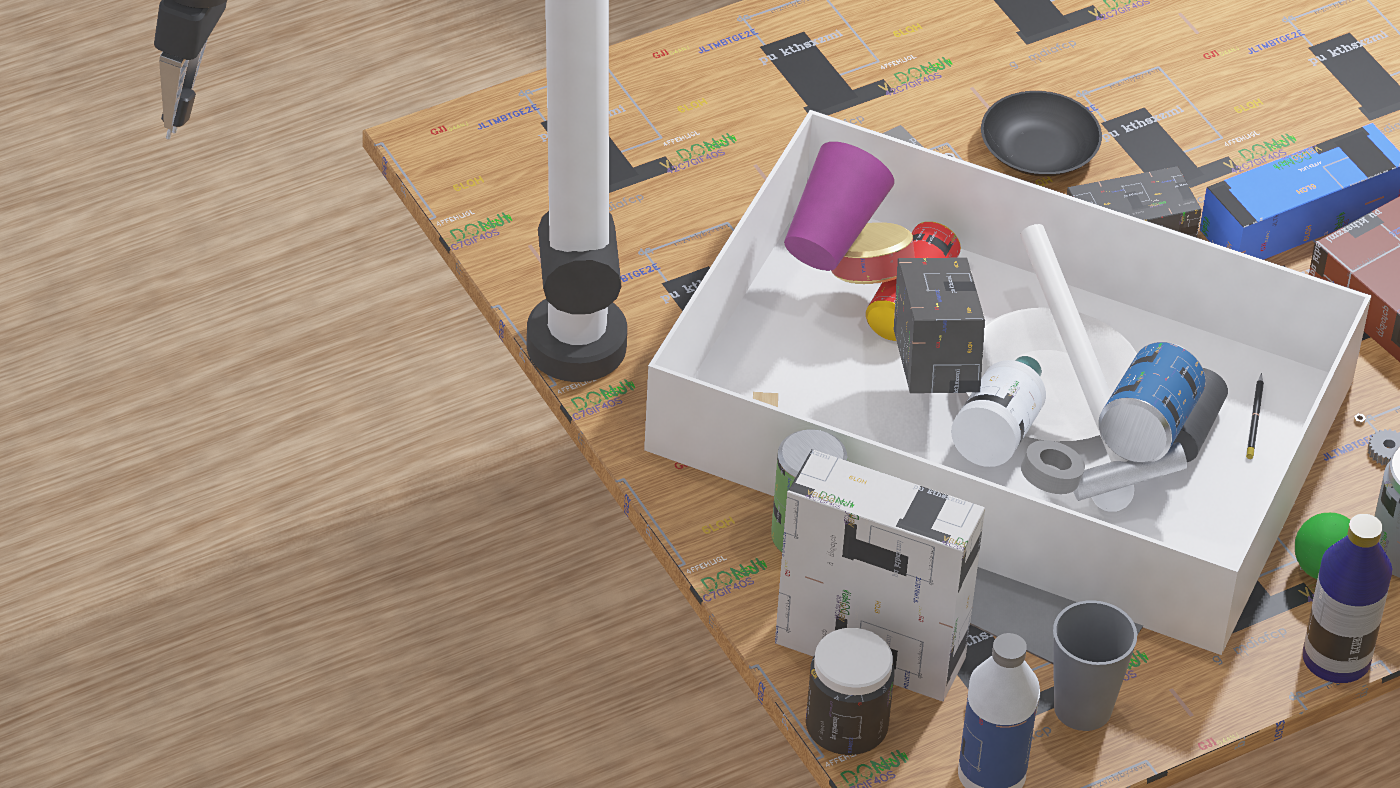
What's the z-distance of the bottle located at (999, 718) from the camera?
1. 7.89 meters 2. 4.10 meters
2.
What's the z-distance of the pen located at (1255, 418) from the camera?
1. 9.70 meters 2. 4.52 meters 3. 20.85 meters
2.
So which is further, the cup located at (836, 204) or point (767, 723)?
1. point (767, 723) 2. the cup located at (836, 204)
1.
